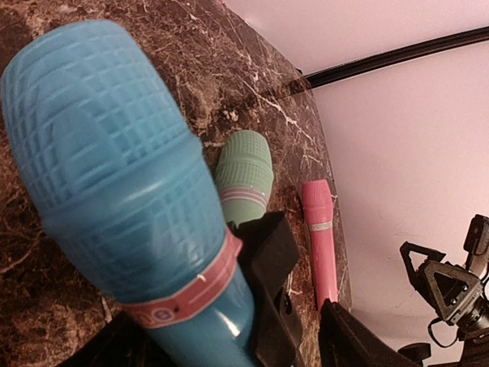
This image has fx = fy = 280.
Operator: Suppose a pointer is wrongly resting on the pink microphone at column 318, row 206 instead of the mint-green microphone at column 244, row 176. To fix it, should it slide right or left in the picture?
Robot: left
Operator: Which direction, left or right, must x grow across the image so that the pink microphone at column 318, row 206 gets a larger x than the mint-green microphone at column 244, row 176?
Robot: right
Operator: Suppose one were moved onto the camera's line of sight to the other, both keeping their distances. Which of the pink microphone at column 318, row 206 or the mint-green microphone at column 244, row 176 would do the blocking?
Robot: the mint-green microphone
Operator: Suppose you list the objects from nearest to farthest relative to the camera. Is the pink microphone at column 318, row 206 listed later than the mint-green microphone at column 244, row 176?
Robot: yes
